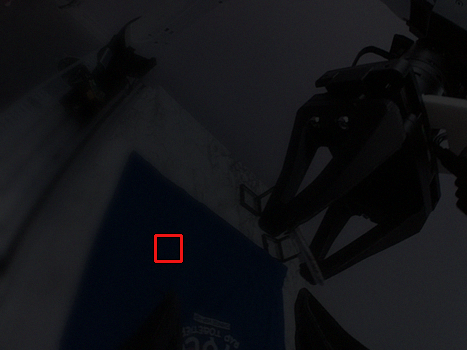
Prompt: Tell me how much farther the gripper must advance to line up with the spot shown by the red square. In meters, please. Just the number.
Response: 0.228

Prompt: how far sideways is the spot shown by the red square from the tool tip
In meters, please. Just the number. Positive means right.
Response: -0.105

